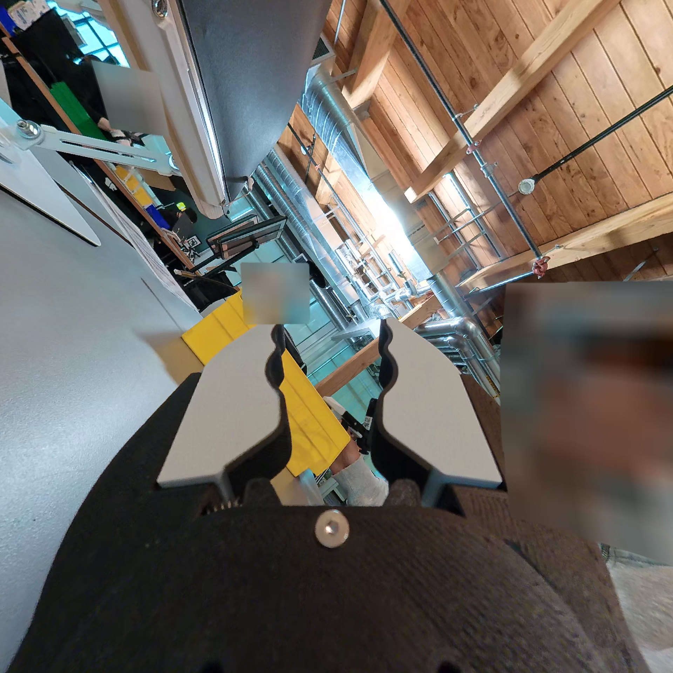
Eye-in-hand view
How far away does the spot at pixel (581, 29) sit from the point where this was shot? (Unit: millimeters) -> 1554 millimeters
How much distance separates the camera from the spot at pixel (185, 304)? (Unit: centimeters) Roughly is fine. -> 63 centimeters
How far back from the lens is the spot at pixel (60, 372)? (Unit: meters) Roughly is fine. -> 0.13 meters
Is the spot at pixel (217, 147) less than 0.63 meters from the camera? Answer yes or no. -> Yes
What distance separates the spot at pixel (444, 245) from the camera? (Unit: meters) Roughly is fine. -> 3.60 meters
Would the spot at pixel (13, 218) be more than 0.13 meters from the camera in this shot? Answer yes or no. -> Yes
